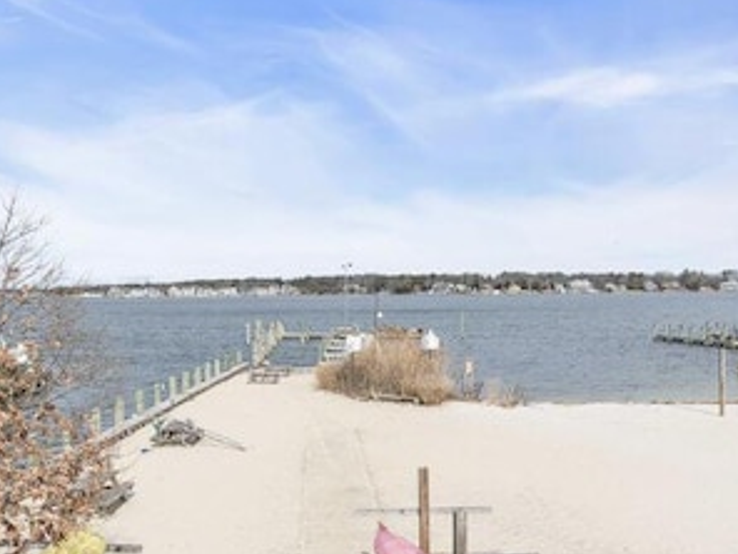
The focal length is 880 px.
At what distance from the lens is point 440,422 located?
28985mm

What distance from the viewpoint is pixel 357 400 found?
34540 millimetres

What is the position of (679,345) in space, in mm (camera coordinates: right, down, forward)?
(27093, 6177, 79212)

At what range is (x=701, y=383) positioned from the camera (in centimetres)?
4925

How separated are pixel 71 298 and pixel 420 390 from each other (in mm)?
25298

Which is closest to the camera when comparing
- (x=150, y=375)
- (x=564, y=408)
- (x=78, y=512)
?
(x=78, y=512)

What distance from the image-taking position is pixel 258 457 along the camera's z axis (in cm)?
2239

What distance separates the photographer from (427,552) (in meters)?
12.8

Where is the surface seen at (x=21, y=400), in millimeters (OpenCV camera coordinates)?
(-2851, 1018, 6944)

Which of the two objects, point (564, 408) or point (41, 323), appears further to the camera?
point (564, 408)

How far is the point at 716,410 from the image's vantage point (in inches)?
1255

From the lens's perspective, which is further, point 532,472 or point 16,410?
point 532,472

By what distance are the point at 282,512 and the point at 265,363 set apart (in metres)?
34.3

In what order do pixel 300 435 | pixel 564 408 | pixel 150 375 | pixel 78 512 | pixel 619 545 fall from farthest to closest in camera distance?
1. pixel 150 375
2. pixel 564 408
3. pixel 300 435
4. pixel 619 545
5. pixel 78 512

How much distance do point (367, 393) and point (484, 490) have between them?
53.7 feet

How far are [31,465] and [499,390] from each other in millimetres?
33566

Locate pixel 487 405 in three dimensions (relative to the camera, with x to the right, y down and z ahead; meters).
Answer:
(4.47, 4.99, 33.95)

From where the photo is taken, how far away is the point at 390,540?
12355 mm

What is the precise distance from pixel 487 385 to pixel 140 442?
1906cm

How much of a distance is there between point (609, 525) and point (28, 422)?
11.7 metres

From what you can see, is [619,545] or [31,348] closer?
[31,348]

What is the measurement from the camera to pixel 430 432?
2699 centimetres

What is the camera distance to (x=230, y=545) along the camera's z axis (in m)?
14.1
